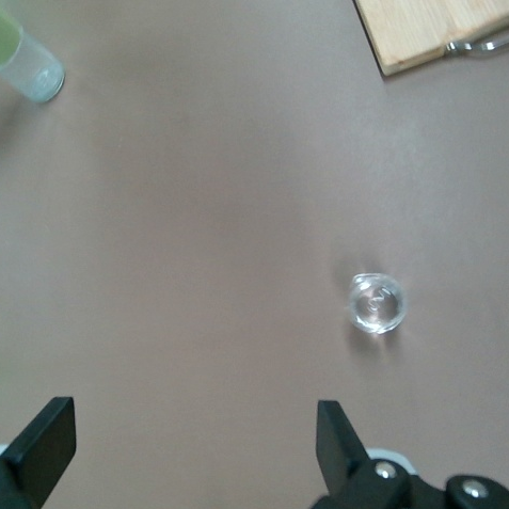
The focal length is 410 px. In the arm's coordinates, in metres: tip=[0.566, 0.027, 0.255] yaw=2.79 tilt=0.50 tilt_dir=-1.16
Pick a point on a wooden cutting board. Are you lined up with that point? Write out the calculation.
Wooden cutting board: at (410, 31)
Spot straight below the gripper: (308, 376)
Gap right in the picture ≈ 0.130 m
Gap up in the picture ≈ 0.344 m
Picture right, in the arm's axes = (cos(yaw), sin(yaw)) = (cos(2.79), sin(2.79)) = (-0.939, 0.344)
Picture up, in the arm's axes = (-sin(yaw), cos(yaw)) = (-0.344, -0.939)
Move = gap right × picture right + gap up × picture up = 0.130 × (-0.939, 0.344) + 0.344 × (-0.344, -0.939) = (-0.240, -0.278) m
Goal = tip + move = (0.566, 0.027) + (-0.240, -0.278) = (0.326, -0.251) m
Length of the move = √((-0.240)² + (-0.278)²) = 0.367 m
Lined up (within 0.02 m)? 0.367 ≥ 0.02, so no
